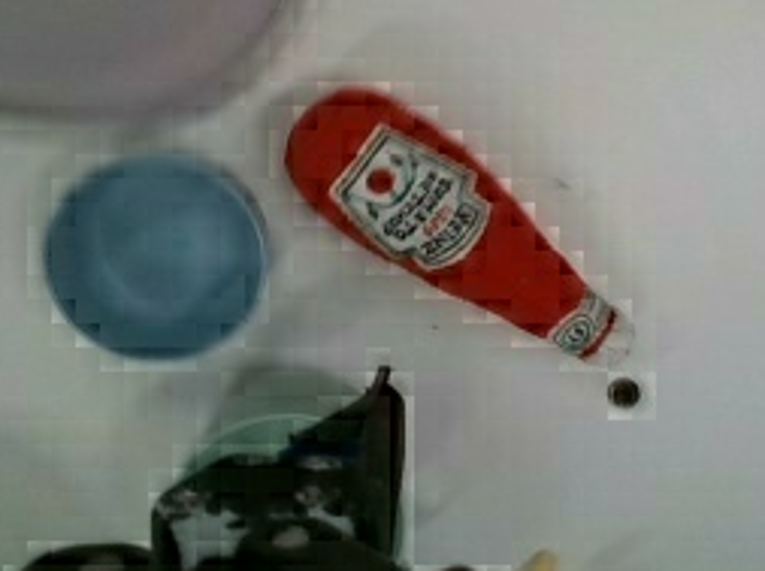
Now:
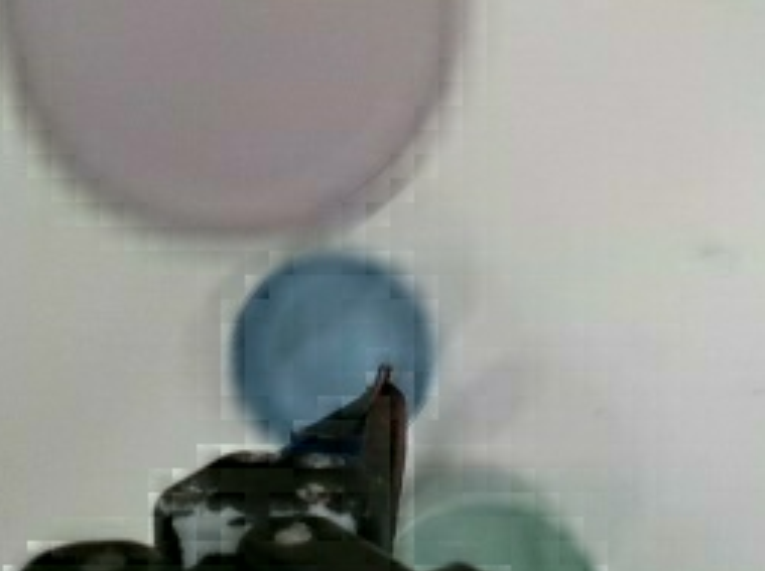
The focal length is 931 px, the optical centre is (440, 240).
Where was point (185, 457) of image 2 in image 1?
hidden
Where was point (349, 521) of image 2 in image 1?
on the gripper
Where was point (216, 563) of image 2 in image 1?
on the gripper
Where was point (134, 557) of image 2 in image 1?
on the gripper
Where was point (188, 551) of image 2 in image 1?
on the gripper
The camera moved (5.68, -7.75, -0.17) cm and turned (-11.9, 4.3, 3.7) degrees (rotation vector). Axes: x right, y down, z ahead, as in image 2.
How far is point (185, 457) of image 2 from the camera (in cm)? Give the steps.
Match in image 1: hidden, so can't triangulate
Depth ≈ 52.1 cm
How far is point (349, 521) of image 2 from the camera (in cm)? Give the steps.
Match in image 1: it moves with the camera, so can't triangulate
Depth ≈ 10.9 cm
